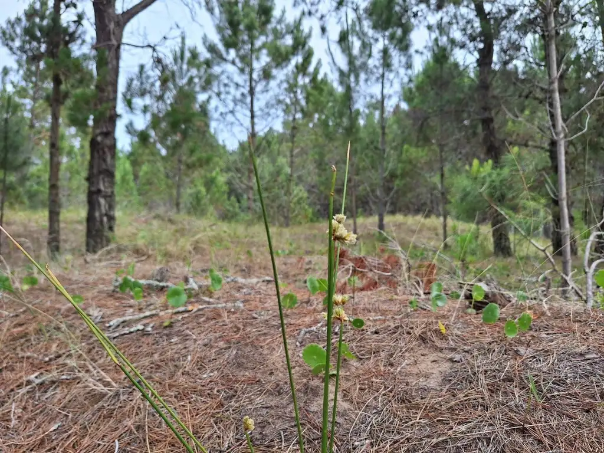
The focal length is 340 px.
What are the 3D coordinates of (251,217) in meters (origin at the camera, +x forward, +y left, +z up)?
(8.52, 1.25, 0.21)

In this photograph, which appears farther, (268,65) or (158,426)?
(268,65)

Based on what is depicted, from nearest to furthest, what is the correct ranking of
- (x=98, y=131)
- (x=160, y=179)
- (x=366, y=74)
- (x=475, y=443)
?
(x=475, y=443) < (x=98, y=131) < (x=366, y=74) < (x=160, y=179)

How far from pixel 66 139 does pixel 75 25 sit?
849cm

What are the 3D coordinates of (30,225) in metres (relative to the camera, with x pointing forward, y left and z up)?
(6.29, 4.94, 0.03)

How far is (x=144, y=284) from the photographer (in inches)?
85.4

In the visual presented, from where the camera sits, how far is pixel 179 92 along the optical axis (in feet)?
14.5

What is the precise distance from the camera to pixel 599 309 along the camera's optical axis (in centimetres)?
141

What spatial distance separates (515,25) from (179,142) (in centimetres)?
470

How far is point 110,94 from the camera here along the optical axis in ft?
13.1

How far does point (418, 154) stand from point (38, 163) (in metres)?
9.20

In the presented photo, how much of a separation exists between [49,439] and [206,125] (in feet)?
22.3

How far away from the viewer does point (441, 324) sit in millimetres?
1299

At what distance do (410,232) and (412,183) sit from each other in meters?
3.61

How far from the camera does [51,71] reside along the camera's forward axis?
367 centimetres

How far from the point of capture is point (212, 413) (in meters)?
1.03

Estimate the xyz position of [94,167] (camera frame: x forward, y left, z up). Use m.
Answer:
(3.99, 2.40, 0.69)

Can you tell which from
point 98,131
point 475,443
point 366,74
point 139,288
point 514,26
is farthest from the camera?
point 366,74

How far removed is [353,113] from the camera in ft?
24.0

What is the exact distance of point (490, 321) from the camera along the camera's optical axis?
1.28 meters

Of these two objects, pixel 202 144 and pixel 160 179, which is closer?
pixel 202 144

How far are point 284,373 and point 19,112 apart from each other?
705 cm

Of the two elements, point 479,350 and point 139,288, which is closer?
point 479,350
